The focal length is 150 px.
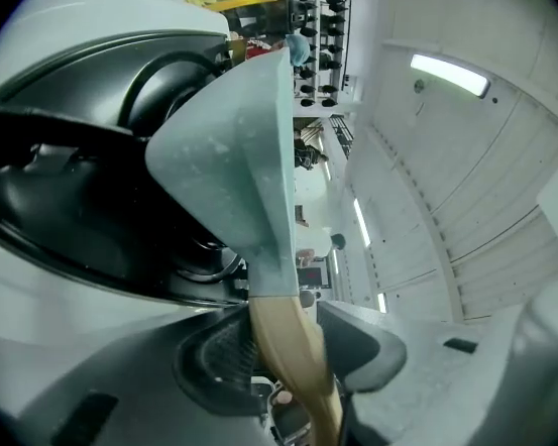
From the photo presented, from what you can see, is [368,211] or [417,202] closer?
[417,202]

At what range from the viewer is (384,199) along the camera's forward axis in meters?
2.753

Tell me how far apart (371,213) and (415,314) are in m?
2.369

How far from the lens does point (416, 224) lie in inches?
73.90

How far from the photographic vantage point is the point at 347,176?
4.338m

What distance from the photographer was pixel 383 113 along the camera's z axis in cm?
234.6

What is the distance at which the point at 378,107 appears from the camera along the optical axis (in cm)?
245.5

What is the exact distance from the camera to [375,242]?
10.345 feet

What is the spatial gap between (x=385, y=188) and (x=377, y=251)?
1421 mm

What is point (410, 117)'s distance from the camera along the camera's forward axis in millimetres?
1678

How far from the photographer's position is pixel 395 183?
7.769ft

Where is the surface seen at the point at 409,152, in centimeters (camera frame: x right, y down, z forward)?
(209.1, -117.1, 189.5)

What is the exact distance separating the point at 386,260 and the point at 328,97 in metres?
3.367

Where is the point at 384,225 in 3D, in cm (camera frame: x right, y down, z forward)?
(219.4, 3.4, 277.2)

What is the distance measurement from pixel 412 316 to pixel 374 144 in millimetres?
3322

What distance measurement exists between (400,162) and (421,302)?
235.5 cm

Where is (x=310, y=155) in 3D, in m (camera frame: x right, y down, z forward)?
(0.485, -1.062, 2.276)

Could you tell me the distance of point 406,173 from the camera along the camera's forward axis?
6.619 feet

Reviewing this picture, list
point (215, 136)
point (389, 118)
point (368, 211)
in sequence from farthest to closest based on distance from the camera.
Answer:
1. point (368, 211)
2. point (389, 118)
3. point (215, 136)

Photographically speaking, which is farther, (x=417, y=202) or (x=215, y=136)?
(x=417, y=202)

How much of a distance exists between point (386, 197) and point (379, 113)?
5.966ft

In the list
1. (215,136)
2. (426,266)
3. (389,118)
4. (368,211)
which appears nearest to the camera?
(215,136)

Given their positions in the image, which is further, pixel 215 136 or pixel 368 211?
pixel 368 211
